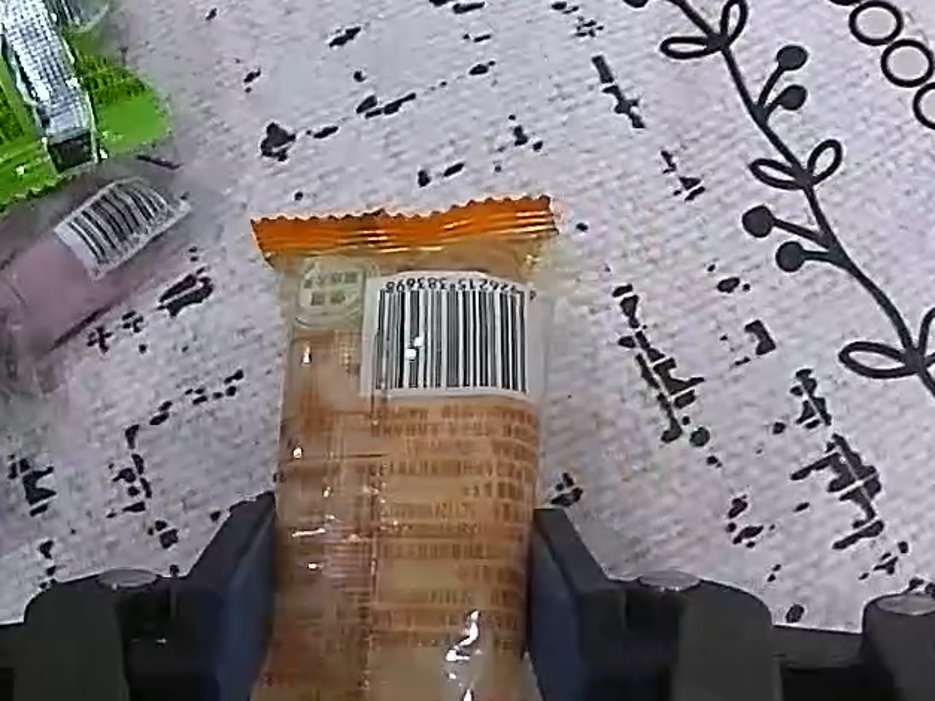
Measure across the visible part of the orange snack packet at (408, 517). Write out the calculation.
Physical span ≈ 3.1 cm
Edges: (279, 517), (529, 518)
Apparent span = √((529 - 279)² + (518 - 517)²) = 250 px
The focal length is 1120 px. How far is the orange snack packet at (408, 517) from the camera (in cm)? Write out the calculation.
Depth = focal length × physical span / apparent span = 1120 × 3.1 / 250 = 13.9 cm
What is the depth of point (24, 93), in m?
0.178
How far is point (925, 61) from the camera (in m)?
0.190
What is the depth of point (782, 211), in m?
0.185
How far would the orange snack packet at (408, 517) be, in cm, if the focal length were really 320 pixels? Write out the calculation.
Depth = focal length × physical span / apparent span = 320 × 3.1 / 250 = 4.0 cm
